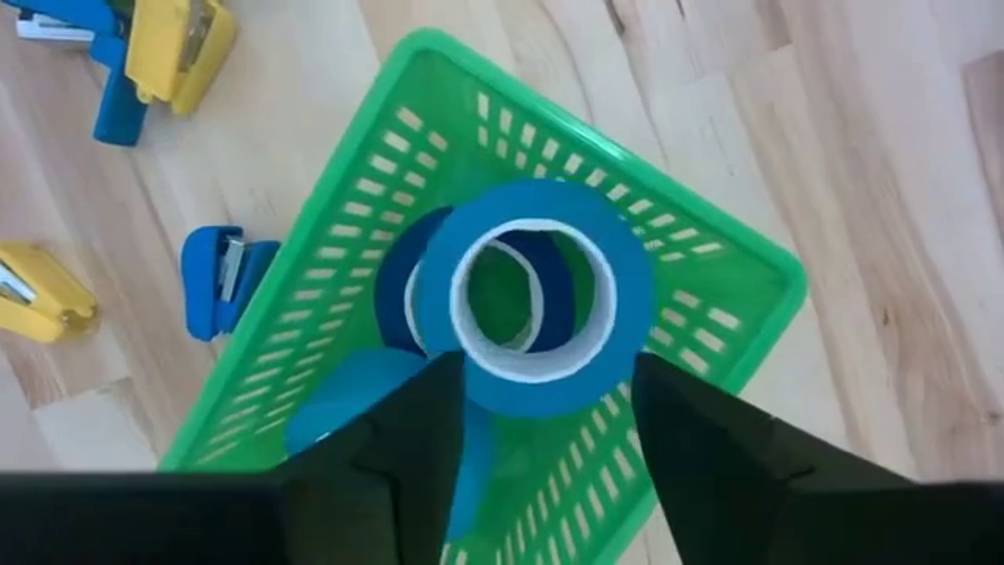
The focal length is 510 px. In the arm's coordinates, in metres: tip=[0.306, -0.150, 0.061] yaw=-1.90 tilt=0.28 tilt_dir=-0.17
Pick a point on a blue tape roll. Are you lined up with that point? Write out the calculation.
Blue tape roll: at (534, 298)
Where the gripper would land: (544, 334)
Gap right in the picture ≈ -0.004 m
Gap up in the picture ≈ 0.010 m
Picture right, in the arm's axes = (cos(yaw), sin(yaw)) = (cos(-1.90), sin(-1.90)) = (-0.323, -0.946)
Picture up, in the arm's axes = (-sin(yaw), cos(yaw)) = (0.946, -0.323)
Move = gap right × picture right + gap up × picture up = -0.004 × (-0.323, -0.946) + 0.010 × (0.946, -0.323) = (0.011, 0.001) m
Target = tip + move = (0.306, -0.150) + (0.011, 0.001) = (0.317, -0.149) m
Distance to move = √(0.011² + 0.001²) = 0.011 m
Lined up (within 0.02 m)? 0.011 < 0.02, so yes
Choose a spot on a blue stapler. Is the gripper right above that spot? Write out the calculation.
Blue stapler: at (220, 281)
Where the gripper would land: (544, 334)
Gap right in the picture ≈ -0.109 m
Gap up in the picture ≈ 0.013 m
Picture right, in the arm's axes = (cos(yaw), sin(yaw)) = (cos(-1.90), sin(-1.90)) = (-0.323, -0.946)
Picture up, in the arm's axes = (-sin(yaw), cos(yaw)) = (0.946, -0.323)
Move = gap right × picture right + gap up × picture up = -0.109 × (-0.323, -0.946) + 0.013 × (0.946, -0.323) = (0.048, 0.099) m
Target = tip + move = (0.306, -0.150) + (0.048, 0.099) = (0.354, -0.051) m
Distance to move = √(0.048² + 0.099²) = 0.110 m
Lined up (within 0.02 m)? 0.110 ≥ 0.02, so no
